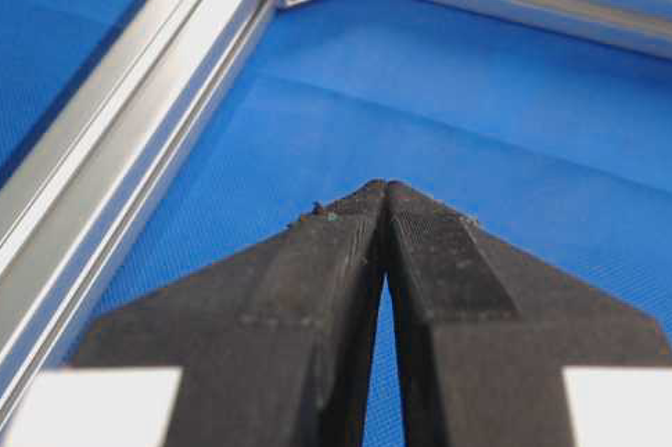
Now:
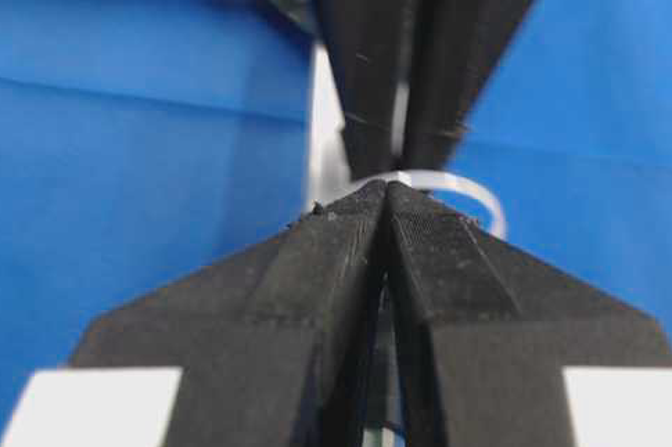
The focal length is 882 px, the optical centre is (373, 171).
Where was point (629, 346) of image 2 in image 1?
on the gripper
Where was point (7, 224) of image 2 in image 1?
hidden
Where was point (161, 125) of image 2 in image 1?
out of view
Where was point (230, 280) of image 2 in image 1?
on the gripper
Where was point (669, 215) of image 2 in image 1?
out of view
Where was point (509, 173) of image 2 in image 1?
out of view
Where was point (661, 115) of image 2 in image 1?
out of view
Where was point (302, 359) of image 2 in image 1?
on the gripper
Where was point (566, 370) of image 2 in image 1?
on the gripper
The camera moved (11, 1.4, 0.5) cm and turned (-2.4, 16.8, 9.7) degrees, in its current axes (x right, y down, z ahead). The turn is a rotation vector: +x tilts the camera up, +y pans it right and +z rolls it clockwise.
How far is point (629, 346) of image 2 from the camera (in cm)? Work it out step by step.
Same point in image 1: it moves with the camera, so can't triangulate
Depth ≈ 7.2 cm
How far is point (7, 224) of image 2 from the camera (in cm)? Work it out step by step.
Same point in image 1: hidden, so can't triangulate
Depth ≈ 25.5 cm
